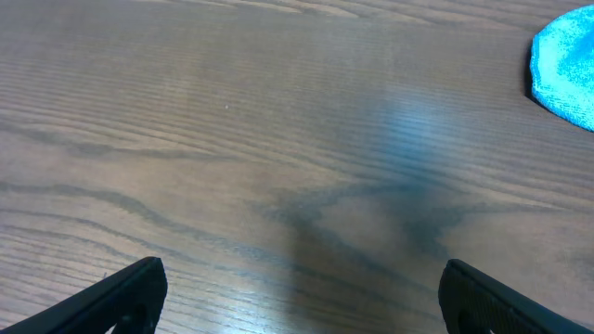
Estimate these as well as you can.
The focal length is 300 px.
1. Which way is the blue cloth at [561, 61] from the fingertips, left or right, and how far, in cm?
Right: 22.1 centimeters
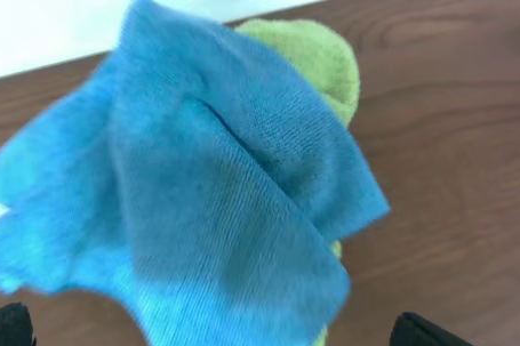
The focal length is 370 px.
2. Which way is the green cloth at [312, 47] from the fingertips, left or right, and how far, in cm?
Right: 6.5 centimeters
